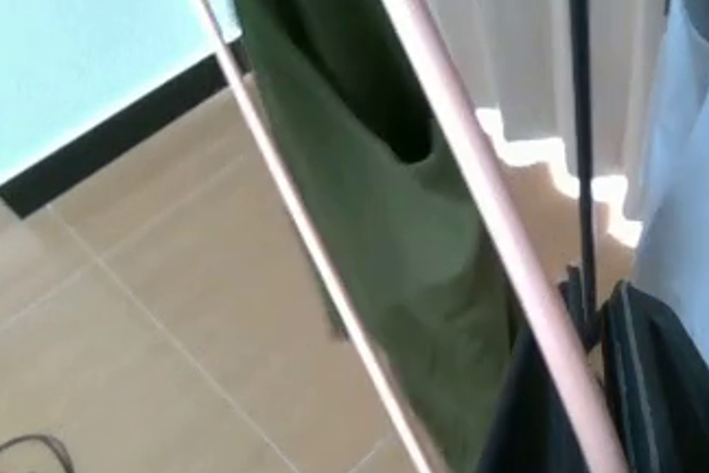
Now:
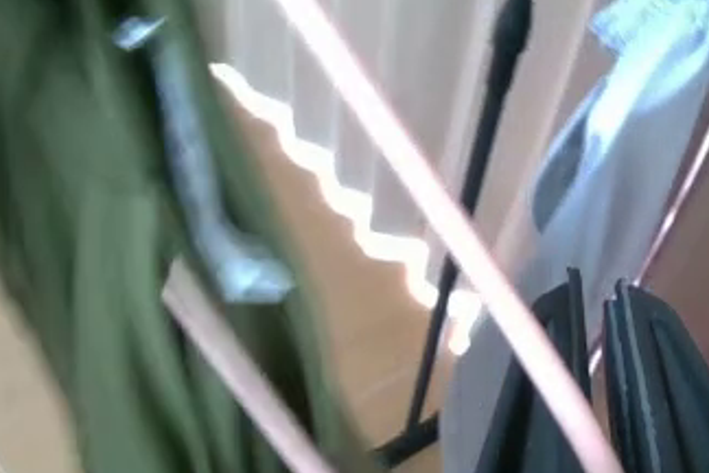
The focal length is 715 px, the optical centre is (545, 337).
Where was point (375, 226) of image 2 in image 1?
[508, 136]
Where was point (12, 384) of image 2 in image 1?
[246, 359]
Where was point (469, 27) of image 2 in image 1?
out of view
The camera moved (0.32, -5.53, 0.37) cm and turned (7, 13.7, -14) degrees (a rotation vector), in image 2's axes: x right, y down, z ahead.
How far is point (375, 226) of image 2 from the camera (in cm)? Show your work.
In image 1: (508, 136)
Lens distortion: small
With the camera's turn undone = (508, 136) rotated by (-7, -13.7, 14) degrees = (377, 198)
Shift in y = 198 - 226 = -28 px
Pixels from centre = 198 - 337 = -139 px
Depth = (focal length * move down - pixels from centre * move ahead) / shift = (715 * (-5.53) - (-139) * 0.37) / (-28) = (-3953.95 - (-51.43)) / (-28) = -3902.52 / (-28) = 139.4 cm
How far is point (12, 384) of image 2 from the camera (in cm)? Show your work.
In image 1: (246, 359)
Lens distortion: too large to triangulate
Depth by eye: about 109.9 cm
